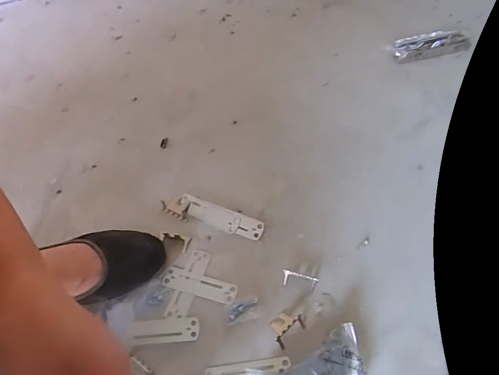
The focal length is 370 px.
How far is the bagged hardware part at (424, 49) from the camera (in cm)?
74.0
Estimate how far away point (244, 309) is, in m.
0.449
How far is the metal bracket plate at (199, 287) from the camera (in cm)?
47.4
